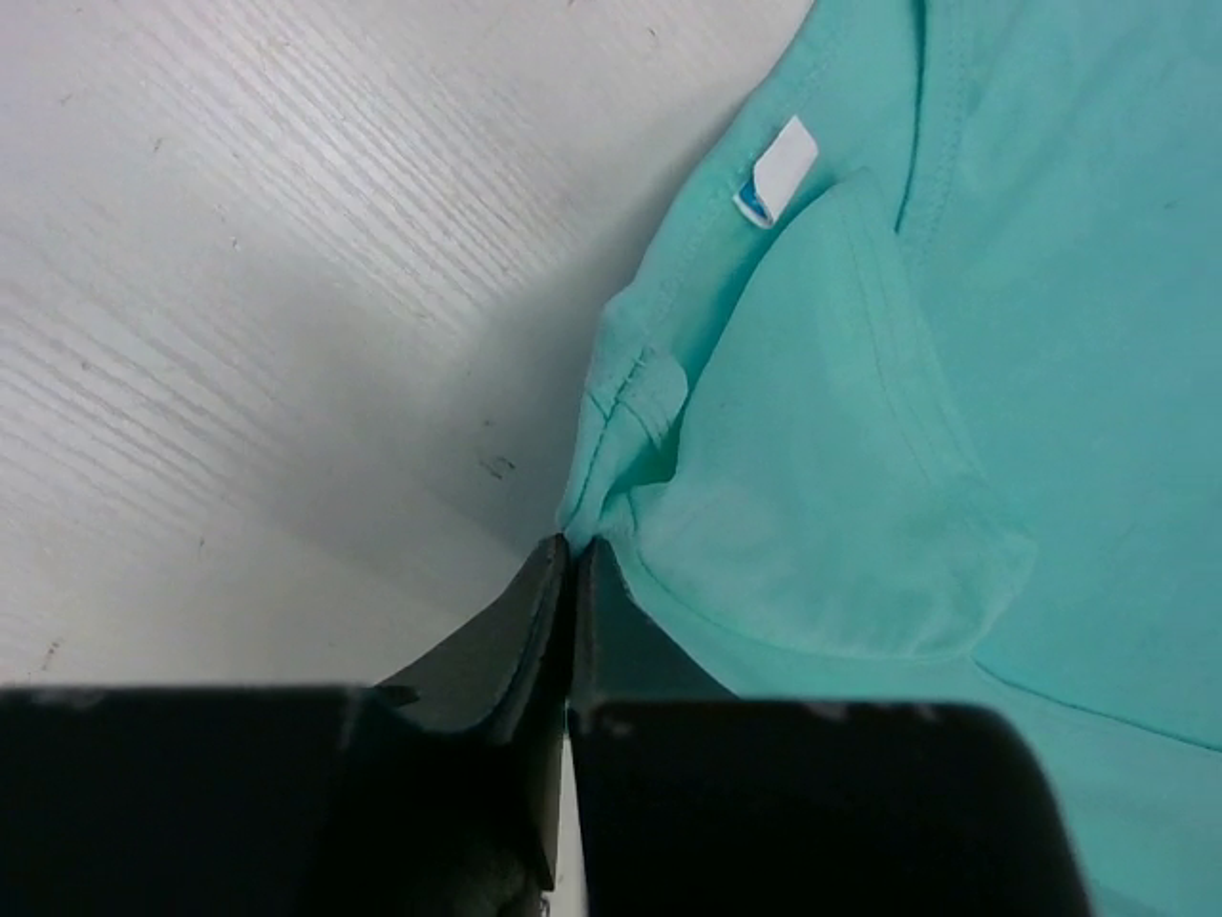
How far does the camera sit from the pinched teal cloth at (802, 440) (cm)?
roughly 22.3cm

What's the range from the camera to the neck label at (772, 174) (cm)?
roughly 20.9cm

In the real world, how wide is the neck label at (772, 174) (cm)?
roughly 1.5cm

